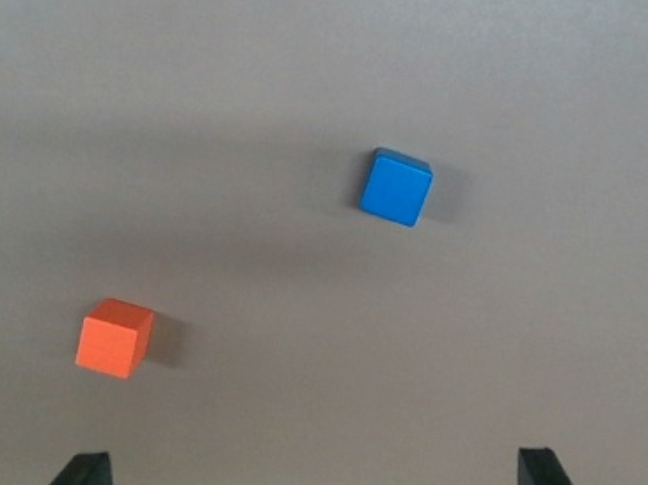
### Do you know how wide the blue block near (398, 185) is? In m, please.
0.049 meters

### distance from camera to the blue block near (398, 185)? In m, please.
0.573 meters

